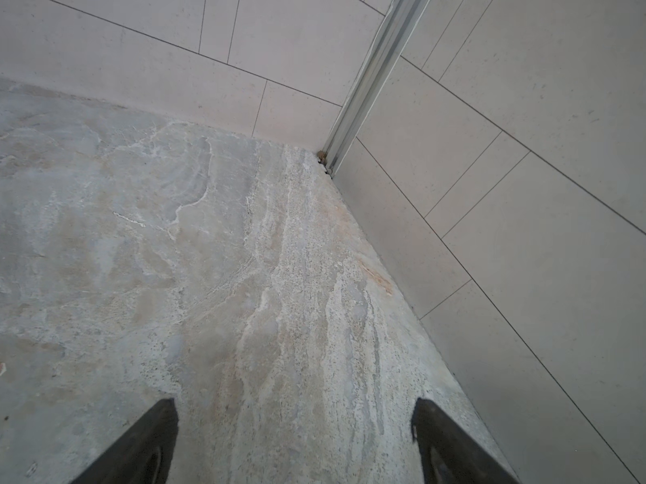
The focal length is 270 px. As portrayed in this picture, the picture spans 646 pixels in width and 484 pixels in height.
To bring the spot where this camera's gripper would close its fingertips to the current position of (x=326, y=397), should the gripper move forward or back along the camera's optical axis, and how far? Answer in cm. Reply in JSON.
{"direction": "forward", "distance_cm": 10.7}

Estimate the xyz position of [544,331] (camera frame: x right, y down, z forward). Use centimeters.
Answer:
(20.0, 7.7, 26.6)

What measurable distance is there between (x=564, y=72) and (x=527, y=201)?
105 millimetres

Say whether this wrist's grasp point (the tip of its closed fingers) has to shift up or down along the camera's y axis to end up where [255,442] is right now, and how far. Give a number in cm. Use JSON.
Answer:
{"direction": "down", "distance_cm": 6.0}

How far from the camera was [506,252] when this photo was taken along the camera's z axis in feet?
0.966

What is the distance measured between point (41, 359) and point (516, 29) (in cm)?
46.6

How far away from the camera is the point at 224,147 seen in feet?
1.227

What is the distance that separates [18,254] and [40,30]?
0.846ft

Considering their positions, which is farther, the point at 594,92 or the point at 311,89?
the point at 311,89

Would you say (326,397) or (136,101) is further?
(136,101)

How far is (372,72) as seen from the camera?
1.466ft

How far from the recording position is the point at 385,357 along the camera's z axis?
0.251 metres

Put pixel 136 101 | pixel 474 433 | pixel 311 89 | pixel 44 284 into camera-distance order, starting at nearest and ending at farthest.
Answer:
pixel 44 284 → pixel 474 433 → pixel 136 101 → pixel 311 89

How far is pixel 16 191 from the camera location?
0.634ft

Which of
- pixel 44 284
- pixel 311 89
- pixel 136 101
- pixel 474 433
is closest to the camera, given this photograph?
pixel 44 284

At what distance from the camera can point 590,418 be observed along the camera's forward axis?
23.8 cm

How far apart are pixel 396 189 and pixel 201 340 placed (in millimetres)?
324

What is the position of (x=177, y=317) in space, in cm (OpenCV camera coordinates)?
(-10.7, 5.2, 18.7)

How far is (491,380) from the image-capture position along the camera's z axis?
29.5 cm

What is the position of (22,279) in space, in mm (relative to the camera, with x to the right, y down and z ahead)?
(-196, 22, 157)

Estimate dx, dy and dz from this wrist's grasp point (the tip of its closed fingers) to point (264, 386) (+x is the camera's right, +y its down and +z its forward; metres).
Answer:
(-0.031, 0.040, 0.091)

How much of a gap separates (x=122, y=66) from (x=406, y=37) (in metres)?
0.377

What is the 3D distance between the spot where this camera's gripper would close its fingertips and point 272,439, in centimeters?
9.7

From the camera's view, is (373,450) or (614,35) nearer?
(373,450)

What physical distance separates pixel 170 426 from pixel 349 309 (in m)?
0.205

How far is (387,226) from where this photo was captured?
416 mm

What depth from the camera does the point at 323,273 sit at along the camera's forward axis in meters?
0.289
